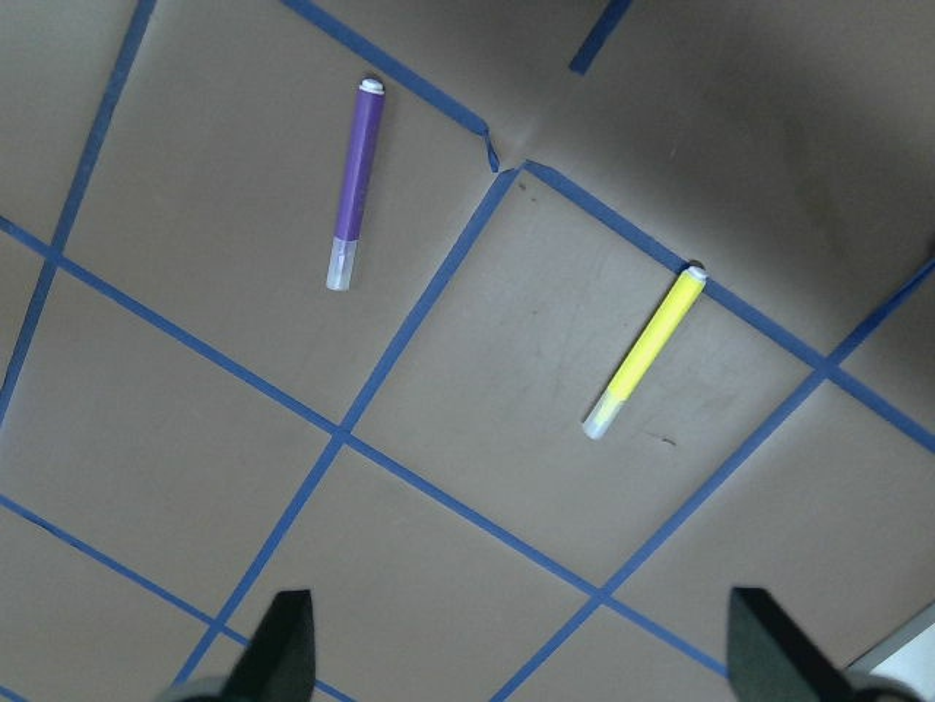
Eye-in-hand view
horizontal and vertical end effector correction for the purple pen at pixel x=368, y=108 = Left by 7.4 cm / up by 17.7 cm.
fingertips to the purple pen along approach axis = 26.3 cm.
